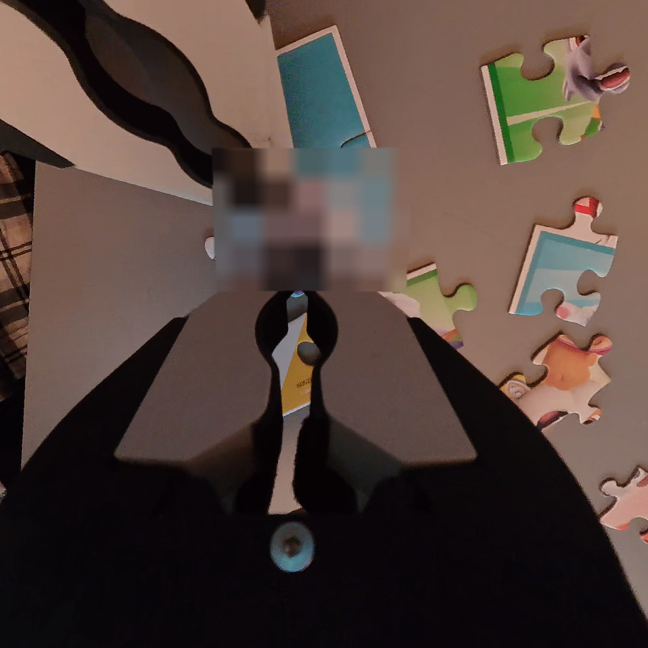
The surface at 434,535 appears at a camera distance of 5.5 cm.
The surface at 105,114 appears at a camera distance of 8.6 cm.
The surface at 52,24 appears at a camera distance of 6.8 cm.
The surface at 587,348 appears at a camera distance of 17.4 cm.
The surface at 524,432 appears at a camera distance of 7.4 cm.
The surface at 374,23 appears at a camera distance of 12.7 cm.
